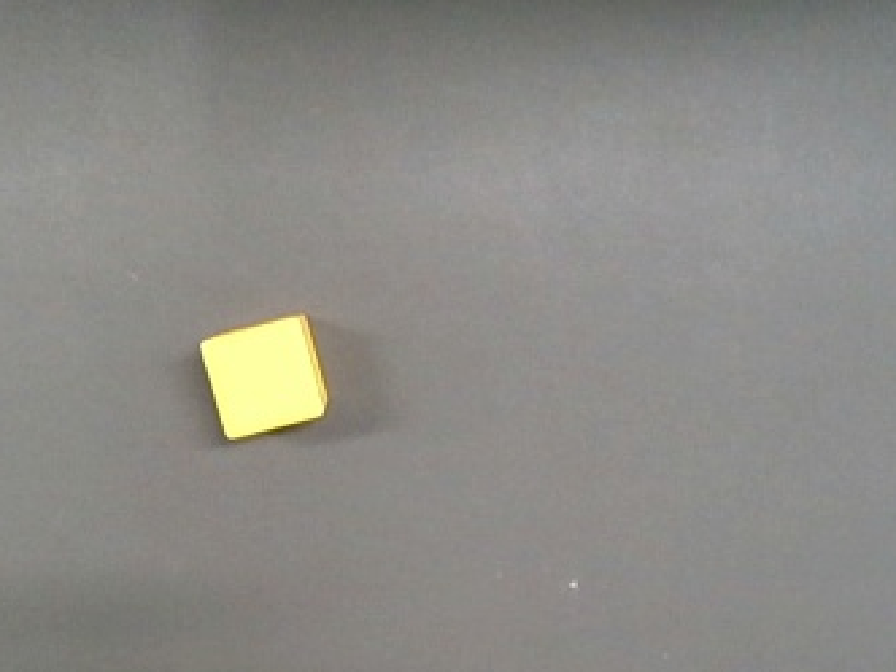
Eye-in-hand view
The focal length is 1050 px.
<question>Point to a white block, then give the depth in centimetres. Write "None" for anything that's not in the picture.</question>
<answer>None</answer>
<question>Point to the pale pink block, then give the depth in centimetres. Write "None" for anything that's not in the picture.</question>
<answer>None</answer>
